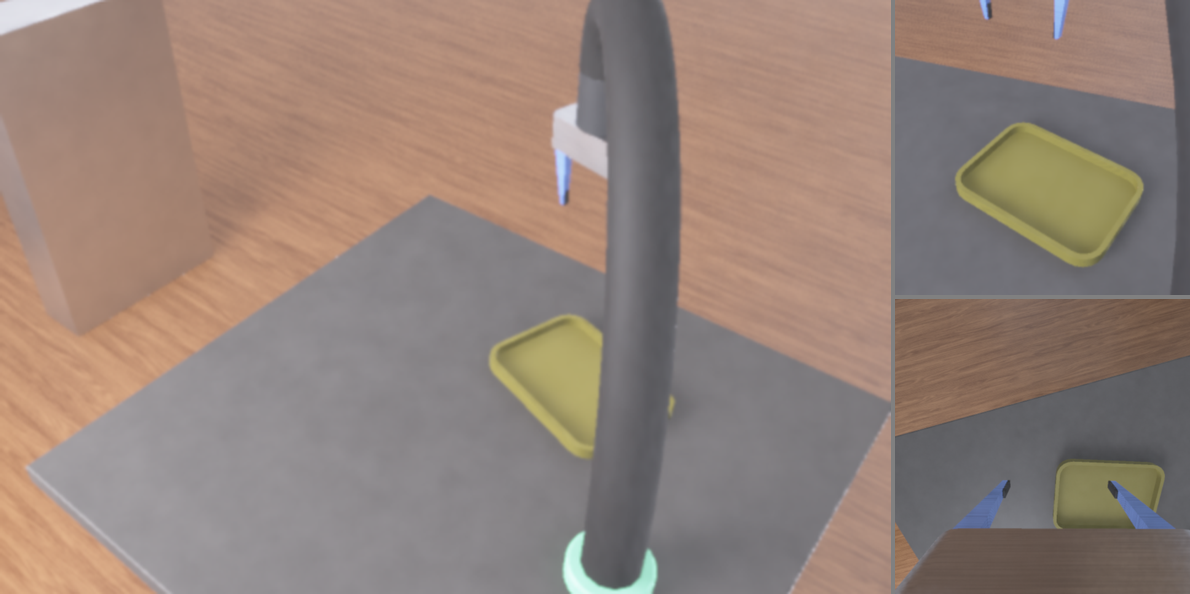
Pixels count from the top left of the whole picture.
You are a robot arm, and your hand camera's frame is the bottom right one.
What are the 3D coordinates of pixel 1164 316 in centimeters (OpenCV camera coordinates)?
(60.8, -64.9, 80.8)

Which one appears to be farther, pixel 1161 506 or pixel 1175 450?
pixel 1161 506

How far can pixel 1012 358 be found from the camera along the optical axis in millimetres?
867

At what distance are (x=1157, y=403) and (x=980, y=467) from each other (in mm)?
341

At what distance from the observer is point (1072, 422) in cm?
29.7

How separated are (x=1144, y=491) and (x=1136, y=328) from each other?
2.918 ft

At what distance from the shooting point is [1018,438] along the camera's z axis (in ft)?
1.001

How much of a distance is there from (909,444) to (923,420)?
0.779 metres

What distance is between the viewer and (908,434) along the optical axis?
0.999 ft

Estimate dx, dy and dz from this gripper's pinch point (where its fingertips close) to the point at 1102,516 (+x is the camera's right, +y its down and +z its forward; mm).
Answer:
(110, 108, 176)

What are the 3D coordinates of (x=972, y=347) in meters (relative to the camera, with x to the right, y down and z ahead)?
(-0.344, -0.490, 0.858)

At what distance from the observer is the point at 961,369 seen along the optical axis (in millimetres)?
884

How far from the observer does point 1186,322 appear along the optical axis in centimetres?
81.4

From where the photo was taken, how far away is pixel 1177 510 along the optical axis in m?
0.344

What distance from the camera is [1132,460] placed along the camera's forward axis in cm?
31.5

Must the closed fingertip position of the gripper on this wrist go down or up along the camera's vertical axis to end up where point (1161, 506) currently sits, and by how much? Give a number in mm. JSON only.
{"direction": "down", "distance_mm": 91}

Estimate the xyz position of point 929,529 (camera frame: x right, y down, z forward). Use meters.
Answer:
(-0.228, 0.169, 0.356)

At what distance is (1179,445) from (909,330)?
1.180 metres

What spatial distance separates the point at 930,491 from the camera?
33.3cm

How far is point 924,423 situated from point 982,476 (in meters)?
0.845

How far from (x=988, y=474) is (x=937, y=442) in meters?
0.102

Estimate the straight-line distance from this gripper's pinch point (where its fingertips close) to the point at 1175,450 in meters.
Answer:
0.279
